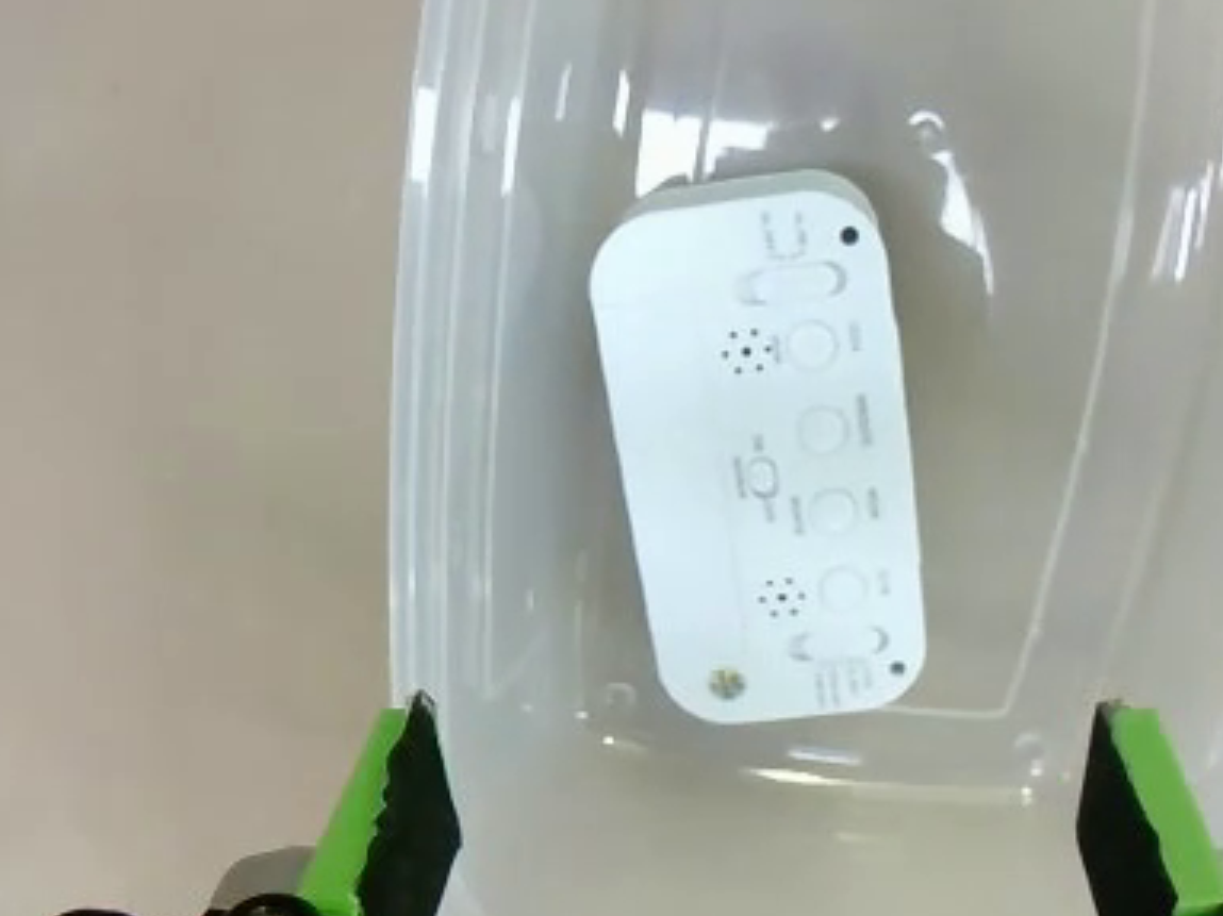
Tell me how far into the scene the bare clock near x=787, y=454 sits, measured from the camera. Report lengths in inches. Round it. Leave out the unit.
11

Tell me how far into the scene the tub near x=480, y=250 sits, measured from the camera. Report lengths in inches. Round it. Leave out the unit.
9

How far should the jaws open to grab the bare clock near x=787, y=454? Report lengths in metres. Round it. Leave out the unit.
0.07

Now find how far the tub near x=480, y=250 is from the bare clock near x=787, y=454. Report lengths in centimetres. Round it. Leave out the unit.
9

